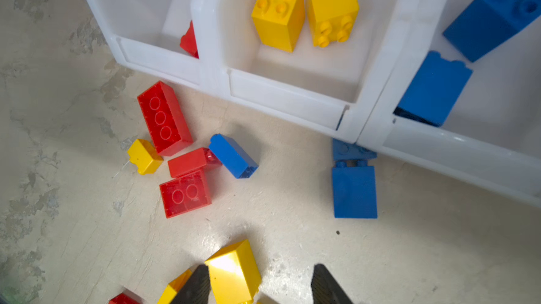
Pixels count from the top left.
[request] If a cover slid in from the right edge of the image, would the yellow lego at (279, 8) be hidden before or after the oblong red plastic brick at (158, 103)?
[reply] Before.
[request] From the camera's viewpoint, on which side of the oblong red plastic brick at (158, 103) is the yellow lego at (279, 8) not located: right or left?
[reply] Left.
[request] For a person standing where the camera is and facing the same way, which hand, right or left, is nearer to the blue lego at (494, 22)?
[reply] Right.
[request] Dragging both straight at the camera, does the oblong red plastic brick at (158, 103) reach it after the blue lego at (494, 22)?
[reply] Yes.
